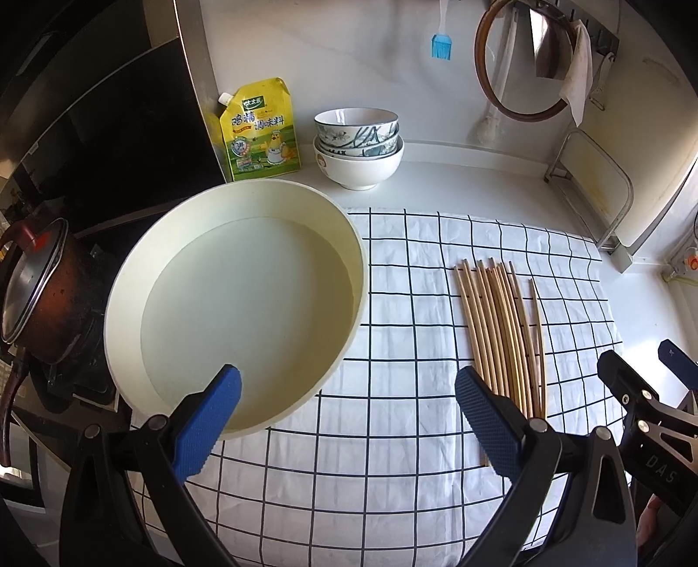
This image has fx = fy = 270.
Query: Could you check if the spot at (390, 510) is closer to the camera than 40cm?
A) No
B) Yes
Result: B
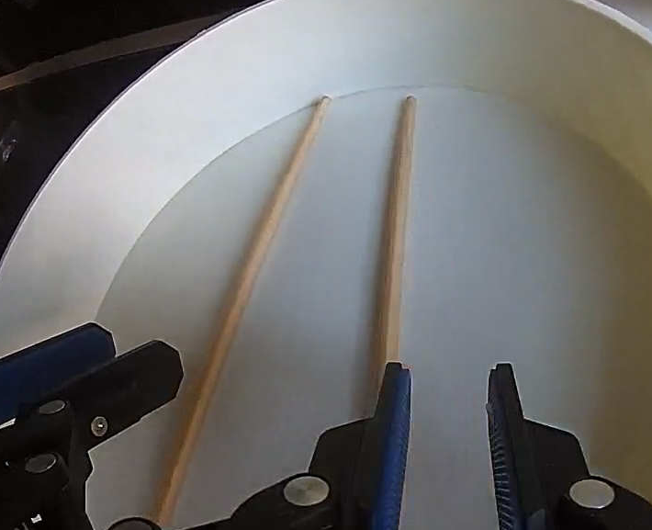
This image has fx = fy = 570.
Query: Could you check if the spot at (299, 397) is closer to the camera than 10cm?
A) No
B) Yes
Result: A
